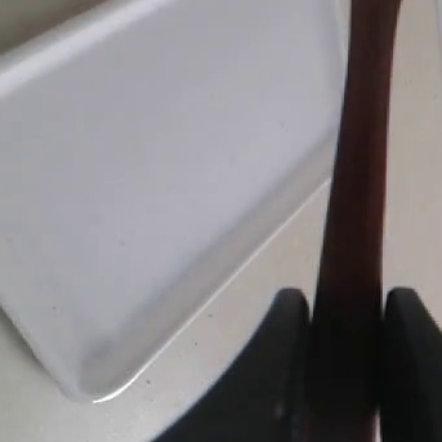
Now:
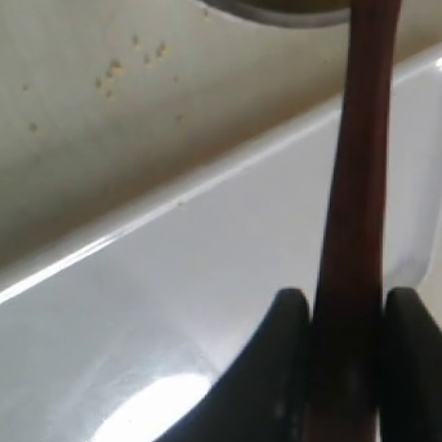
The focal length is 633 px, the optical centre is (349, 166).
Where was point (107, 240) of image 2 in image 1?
[62, 55]
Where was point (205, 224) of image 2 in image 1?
[138, 57]
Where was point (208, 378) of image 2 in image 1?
[180, 216]
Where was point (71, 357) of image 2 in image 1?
[59, 167]
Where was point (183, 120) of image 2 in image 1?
out of view
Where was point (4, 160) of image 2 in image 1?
out of view
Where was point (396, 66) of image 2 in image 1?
out of view
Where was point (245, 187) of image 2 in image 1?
[162, 27]
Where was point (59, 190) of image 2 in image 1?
[17, 7]
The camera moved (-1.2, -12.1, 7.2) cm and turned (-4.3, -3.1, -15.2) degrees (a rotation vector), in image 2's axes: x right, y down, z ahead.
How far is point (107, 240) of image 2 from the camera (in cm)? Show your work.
Match in image 1: (62, 55)
Lens distortion: small
Without the rotation = (62, 55) rotated by (4.3, 3.1, 15.2) degrees = (142, -59)
Disparity in y = -59 - 240 = -299 px
Pixels from centre = -59 - 166 = -225 px
Depth = (focal length · move down - pixels from centre · move ahead) / disparity = (633 · (-12.1) - (-225) · 7.2) / (-299) = (-7659.3 - (-1620)) / (-299) = -6039.3 / (-299) = 20.2 cm
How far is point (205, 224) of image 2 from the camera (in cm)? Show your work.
Match in image 1: (138, 57)
Lens distortion: small
Without the rotation = (138, 57) rotated by (4.3, 3.1, 15.2) degrees = (214, -38)
Disparity in y = -38 - 224 = -262 px
Pixels from centre = -38 - 166 = -204 px
Depth = (focal length · move down - pixels from centre · move ahead) / disparity = (633 · (-12.1) - (-204) · 7.2) / (-262) = (-7659.3 - (-1468.8)) / (-262) = -6190.5 / (-262) = 23.6 cm
